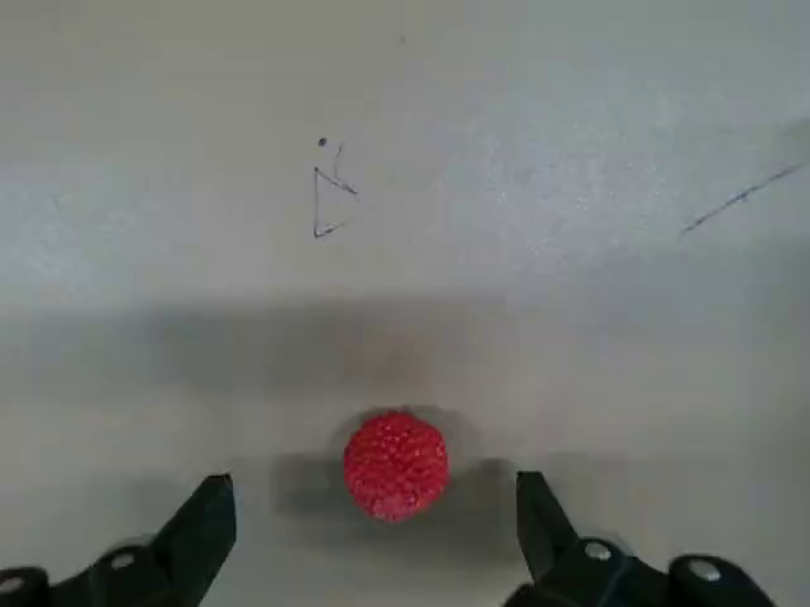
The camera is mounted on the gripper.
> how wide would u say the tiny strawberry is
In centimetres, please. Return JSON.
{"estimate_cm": 3.2}
